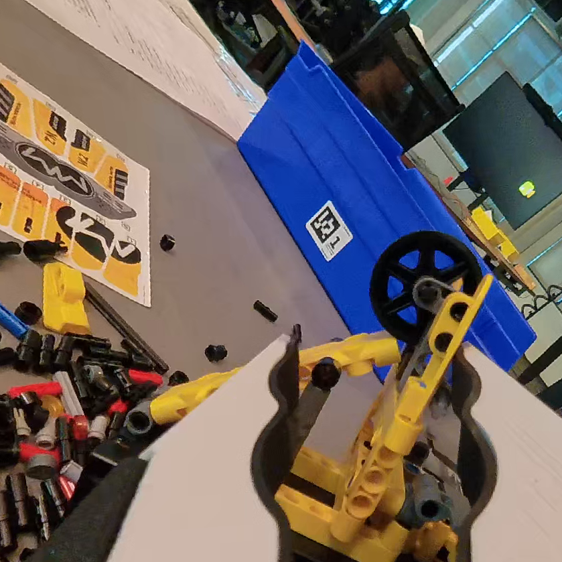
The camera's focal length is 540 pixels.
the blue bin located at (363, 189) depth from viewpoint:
17 inches
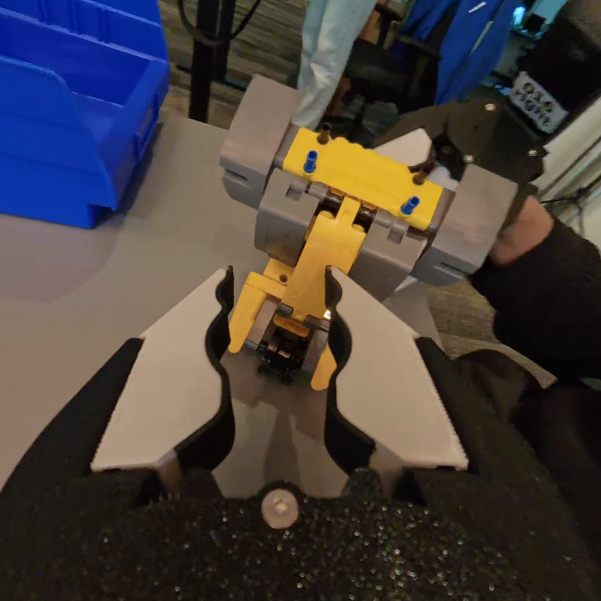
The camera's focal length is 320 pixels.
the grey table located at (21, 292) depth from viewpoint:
7 inches
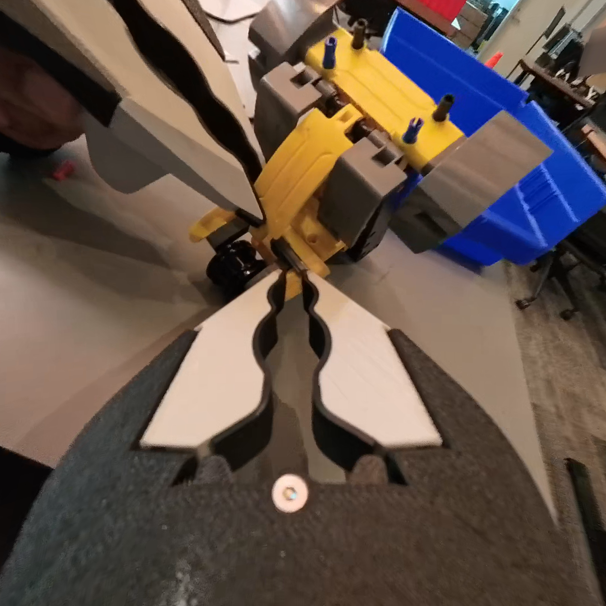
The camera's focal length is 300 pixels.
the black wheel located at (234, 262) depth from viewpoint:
6 inches
